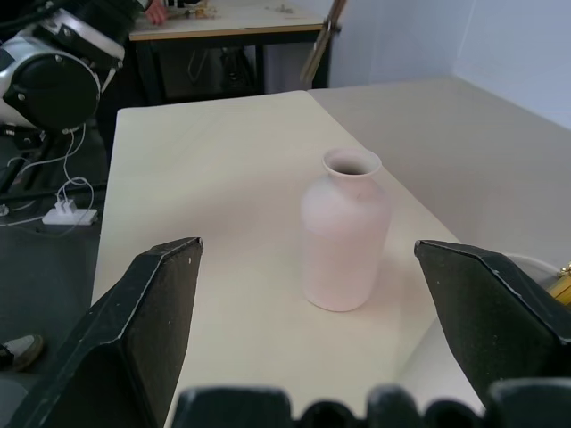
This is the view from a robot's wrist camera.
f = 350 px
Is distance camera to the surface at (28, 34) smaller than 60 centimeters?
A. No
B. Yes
B
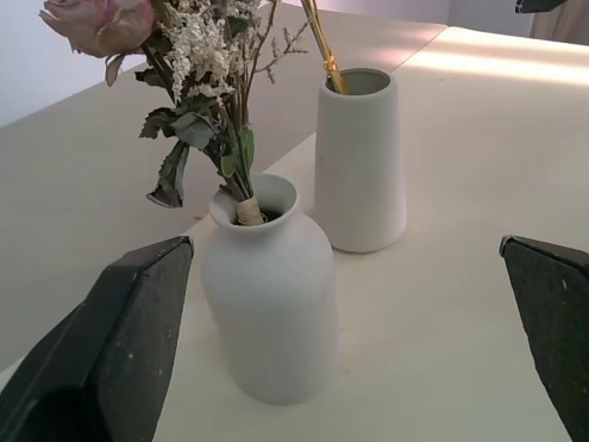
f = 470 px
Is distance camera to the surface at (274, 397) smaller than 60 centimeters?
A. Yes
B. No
A
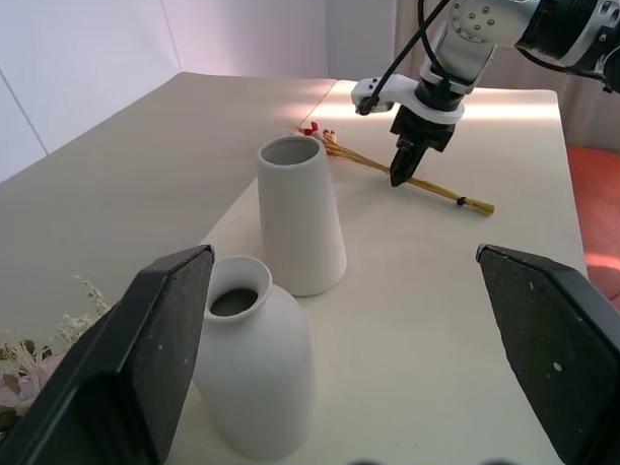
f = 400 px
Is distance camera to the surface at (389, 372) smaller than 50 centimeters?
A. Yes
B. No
A
